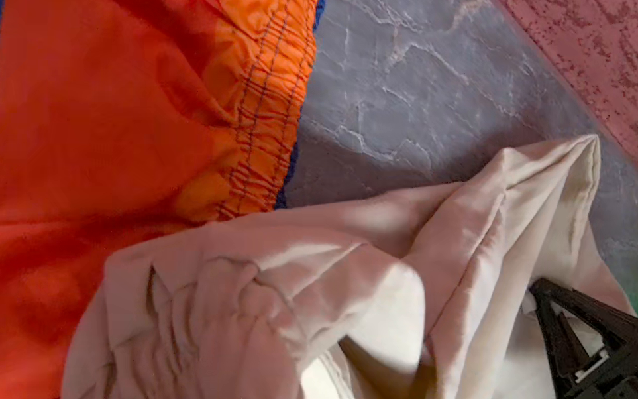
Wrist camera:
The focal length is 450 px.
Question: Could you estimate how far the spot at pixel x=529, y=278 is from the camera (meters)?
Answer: 0.319 m.

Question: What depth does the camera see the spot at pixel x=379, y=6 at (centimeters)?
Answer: 28.2 cm or so.

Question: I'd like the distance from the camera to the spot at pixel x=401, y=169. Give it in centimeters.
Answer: It's roughly 28.8 cm from the lens.

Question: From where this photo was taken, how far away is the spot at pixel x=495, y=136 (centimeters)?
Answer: 34.8 cm from the camera.

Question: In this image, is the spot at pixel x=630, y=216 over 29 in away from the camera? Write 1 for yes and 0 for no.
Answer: 0

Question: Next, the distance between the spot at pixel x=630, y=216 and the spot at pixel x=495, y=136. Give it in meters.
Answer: Looks like 0.213 m.

